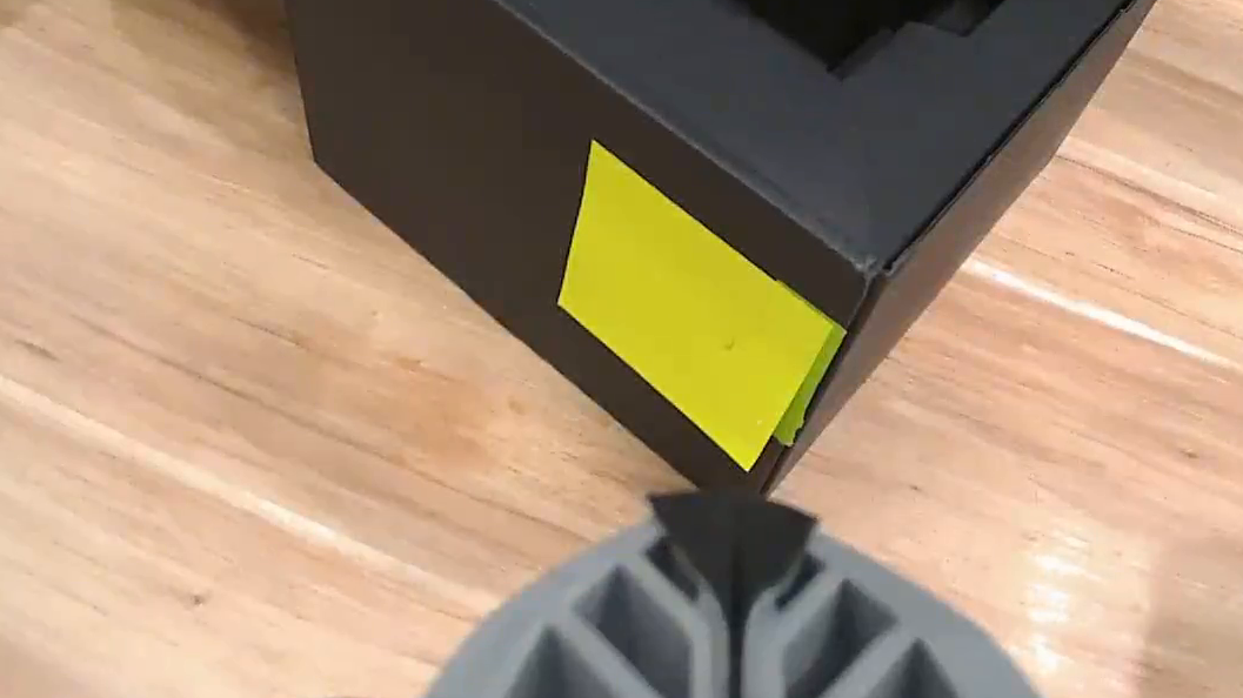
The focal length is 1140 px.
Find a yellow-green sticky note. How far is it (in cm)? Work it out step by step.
Location: (687, 327)
Endpoints: (574, 233), (805, 407)
Size in pixels = √((805 − 574)² + (407 − 233)²) = 289 px
True size ≈ 8.3 cm
Distance = focal length × true size ÷ size in pixels = 1140 × 8.3 ÷ 289 = 32.7 cm
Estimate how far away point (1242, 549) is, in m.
0.405
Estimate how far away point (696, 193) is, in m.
0.284
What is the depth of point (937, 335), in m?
0.433
